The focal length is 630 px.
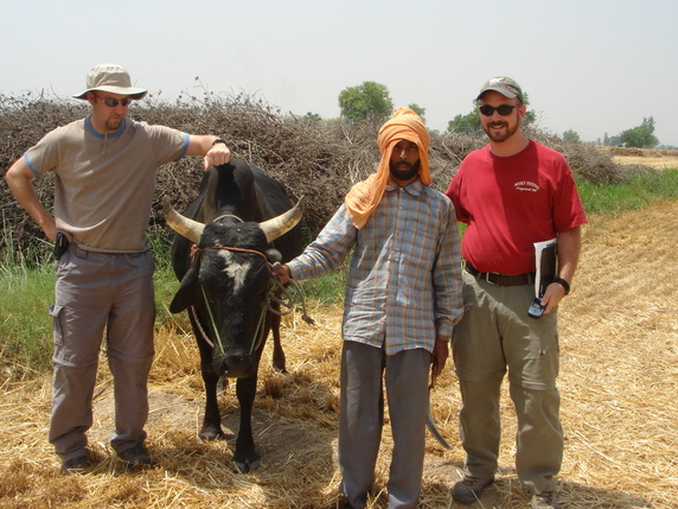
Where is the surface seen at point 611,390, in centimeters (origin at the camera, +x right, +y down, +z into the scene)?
(224, 112, 520)

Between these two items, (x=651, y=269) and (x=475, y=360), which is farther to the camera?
(x=651, y=269)

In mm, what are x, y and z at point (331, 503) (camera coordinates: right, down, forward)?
(-42, 1369, 3487)

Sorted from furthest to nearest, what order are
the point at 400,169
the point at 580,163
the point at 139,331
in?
the point at 580,163 > the point at 139,331 > the point at 400,169

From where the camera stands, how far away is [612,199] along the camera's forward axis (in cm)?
1674

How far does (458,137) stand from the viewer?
54.1ft

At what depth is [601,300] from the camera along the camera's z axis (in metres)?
7.95

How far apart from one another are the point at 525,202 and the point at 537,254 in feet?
0.92

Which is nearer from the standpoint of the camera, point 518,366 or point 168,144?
point 518,366

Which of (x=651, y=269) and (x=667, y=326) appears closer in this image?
(x=667, y=326)

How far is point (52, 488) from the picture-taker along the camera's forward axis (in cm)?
364

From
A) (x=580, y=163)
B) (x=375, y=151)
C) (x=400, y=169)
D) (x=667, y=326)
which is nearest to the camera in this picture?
(x=400, y=169)

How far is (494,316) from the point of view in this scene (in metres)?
3.37

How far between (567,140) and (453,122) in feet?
73.6

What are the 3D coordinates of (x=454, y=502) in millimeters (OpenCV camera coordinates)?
(659, 1411, 3602)

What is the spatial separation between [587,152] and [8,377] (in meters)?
19.3

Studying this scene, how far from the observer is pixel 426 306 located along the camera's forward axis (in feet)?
10.7

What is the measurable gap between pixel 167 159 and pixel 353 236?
1.49 metres

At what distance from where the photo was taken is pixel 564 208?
129 inches

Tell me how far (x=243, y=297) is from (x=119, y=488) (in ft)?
4.47

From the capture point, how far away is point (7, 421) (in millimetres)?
4712

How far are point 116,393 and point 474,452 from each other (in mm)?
2268

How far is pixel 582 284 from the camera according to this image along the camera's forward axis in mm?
8789
